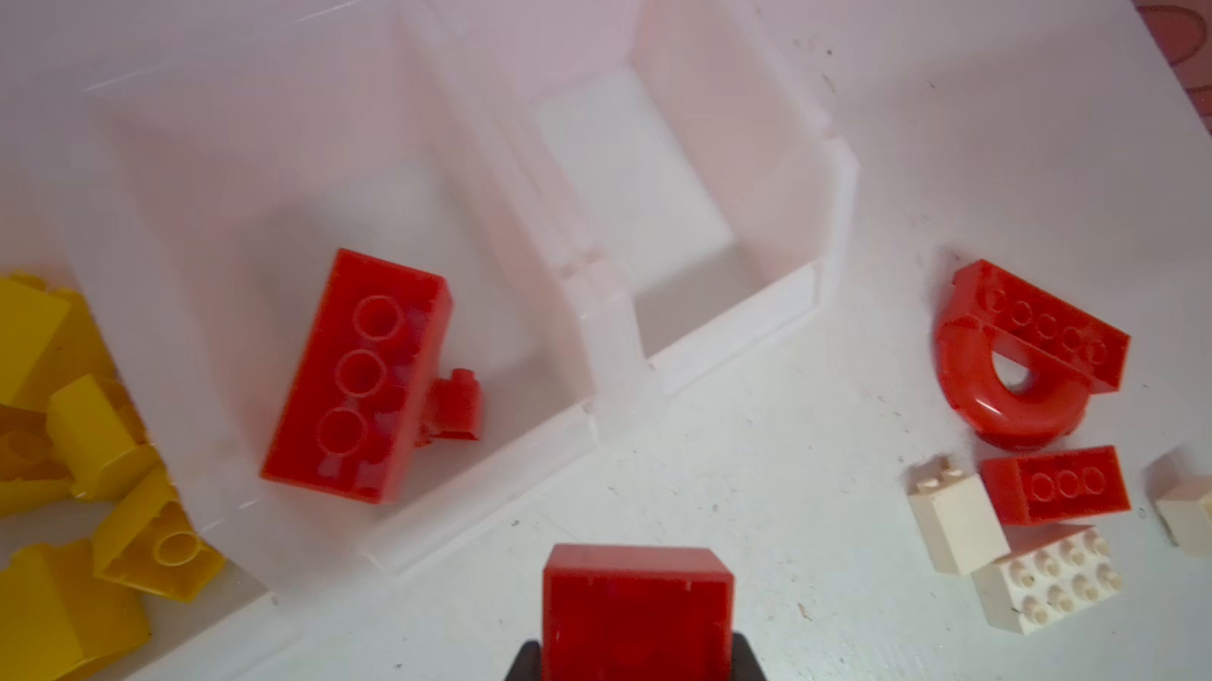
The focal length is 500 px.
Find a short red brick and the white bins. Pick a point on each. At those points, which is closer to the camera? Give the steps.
Short red brick: at (1056, 485), depth ≈ 25.4 cm
White bins: at (833, 208), depth ≈ 20.9 cm
Depths: 20.9 < 25.4
Closer: white bins
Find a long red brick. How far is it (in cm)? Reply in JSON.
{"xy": [638, 602], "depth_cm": 8.1}
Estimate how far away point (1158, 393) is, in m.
0.303
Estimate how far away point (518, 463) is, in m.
0.190
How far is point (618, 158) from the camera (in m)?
0.268
